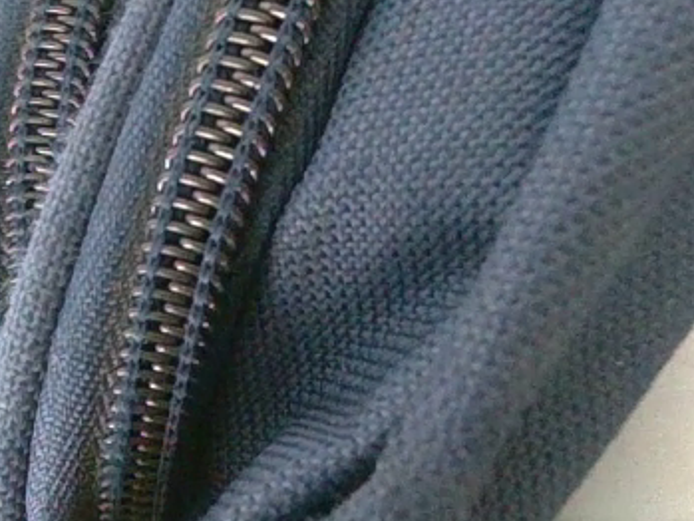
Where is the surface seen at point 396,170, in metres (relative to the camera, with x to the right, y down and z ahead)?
(0.004, -0.008, 0.070)

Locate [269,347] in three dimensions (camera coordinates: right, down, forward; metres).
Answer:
(-0.007, 0.008, 0.074)

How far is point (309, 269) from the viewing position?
73mm

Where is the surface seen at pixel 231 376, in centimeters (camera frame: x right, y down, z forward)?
(-1.1, 1.1, 7.5)

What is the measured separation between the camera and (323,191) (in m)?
0.073

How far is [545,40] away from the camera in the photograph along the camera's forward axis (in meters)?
0.067

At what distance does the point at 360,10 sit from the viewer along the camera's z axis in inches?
2.90

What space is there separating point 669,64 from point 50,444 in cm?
6.1

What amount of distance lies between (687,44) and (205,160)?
0.040 metres

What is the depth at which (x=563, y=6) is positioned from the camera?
67mm

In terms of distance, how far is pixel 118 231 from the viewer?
0.072 meters

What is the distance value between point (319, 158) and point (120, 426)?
0.031 meters

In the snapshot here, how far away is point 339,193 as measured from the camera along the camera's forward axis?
7.3 centimetres

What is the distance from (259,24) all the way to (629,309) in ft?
0.133

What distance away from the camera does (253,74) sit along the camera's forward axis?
0.072m

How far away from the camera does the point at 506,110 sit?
0.067 m

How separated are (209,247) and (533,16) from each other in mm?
34
